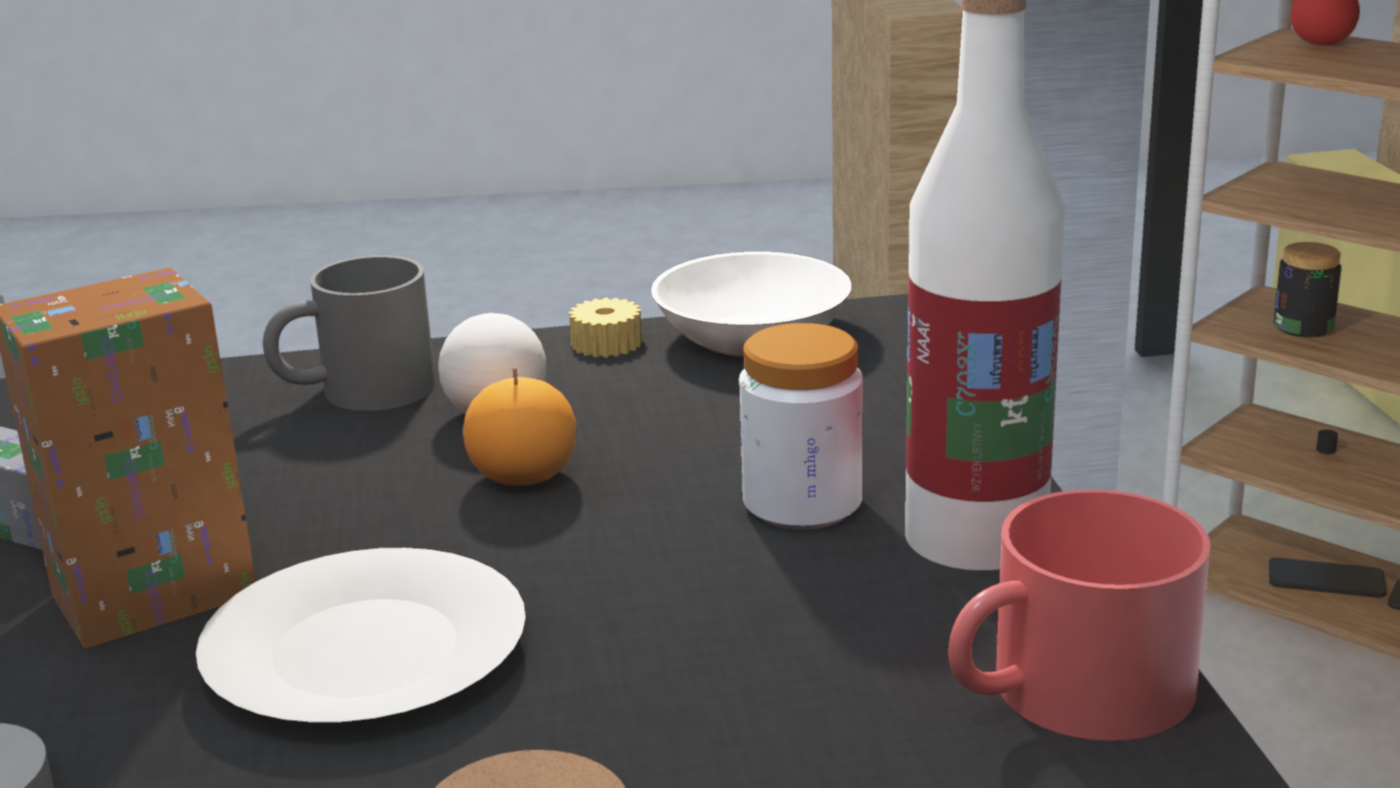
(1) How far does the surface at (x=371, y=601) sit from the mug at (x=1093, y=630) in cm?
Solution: The surface at (x=371, y=601) lies at a distance from the mug at (x=1093, y=630) of about 36.7 centimetres.
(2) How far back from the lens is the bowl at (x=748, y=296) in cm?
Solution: The image puts the bowl at (x=748, y=296) at a depth of 125.9 centimetres.
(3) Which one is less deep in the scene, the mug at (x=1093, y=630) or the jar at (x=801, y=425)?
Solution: Comparing the mug at (x=1093, y=630) with the jar at (x=801, y=425), the nearer to the camera is the mug.
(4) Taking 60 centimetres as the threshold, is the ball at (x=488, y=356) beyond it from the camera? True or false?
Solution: True
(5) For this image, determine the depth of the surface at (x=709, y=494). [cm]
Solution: The estimated depth of the surface at (x=709, y=494) from the camera is 101.6 centimetres.
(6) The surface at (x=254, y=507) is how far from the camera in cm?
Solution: Looking through the camera, the surface at (x=254, y=507) is about 102.1 centimetres away.
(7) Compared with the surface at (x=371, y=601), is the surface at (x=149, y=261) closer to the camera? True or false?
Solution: False
